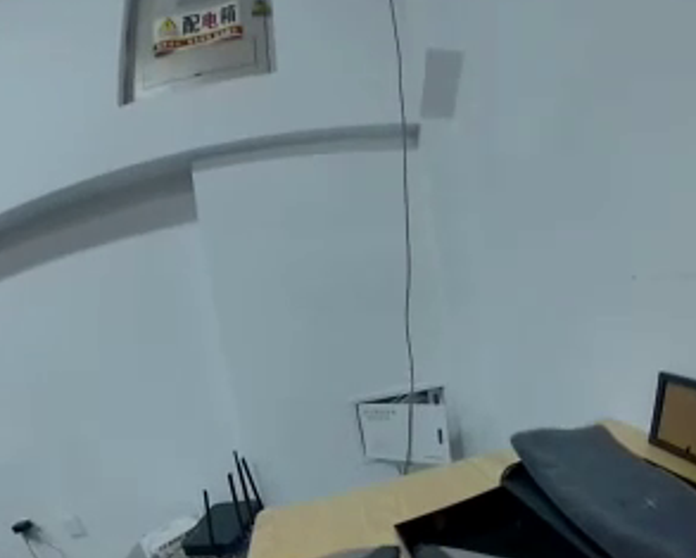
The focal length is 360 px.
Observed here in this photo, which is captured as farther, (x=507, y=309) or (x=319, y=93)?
(x=319, y=93)

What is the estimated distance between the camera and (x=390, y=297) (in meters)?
1.056

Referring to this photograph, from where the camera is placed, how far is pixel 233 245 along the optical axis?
40.51 inches

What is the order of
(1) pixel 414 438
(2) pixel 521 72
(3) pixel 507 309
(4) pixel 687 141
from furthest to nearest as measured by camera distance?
(1) pixel 414 438 > (3) pixel 507 309 > (2) pixel 521 72 > (4) pixel 687 141

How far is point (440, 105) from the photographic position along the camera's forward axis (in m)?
1.003

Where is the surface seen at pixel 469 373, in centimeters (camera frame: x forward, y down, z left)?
(99.5, 27.4, -35.9)

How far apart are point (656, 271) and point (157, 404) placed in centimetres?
131.3

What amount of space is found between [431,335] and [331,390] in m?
0.346

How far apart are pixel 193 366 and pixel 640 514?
3.807 ft

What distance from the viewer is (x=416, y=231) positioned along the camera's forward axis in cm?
107.0

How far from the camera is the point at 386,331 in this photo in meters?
1.051

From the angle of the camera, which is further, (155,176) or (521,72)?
(155,176)

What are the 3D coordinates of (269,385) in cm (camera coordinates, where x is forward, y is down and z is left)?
(101.9, 30.4, 23.6)

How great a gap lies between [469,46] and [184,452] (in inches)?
56.90

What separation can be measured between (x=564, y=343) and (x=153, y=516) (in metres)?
1.402

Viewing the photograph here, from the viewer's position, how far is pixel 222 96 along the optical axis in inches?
39.16

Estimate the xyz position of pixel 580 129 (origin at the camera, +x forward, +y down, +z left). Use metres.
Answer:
(0.528, -0.270, -0.371)

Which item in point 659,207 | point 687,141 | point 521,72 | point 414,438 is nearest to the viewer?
point 687,141

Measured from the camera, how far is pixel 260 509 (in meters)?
0.969

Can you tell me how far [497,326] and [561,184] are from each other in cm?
39.6

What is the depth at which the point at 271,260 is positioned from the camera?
3.396ft

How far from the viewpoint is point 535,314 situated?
693mm

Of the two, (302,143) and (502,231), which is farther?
(302,143)
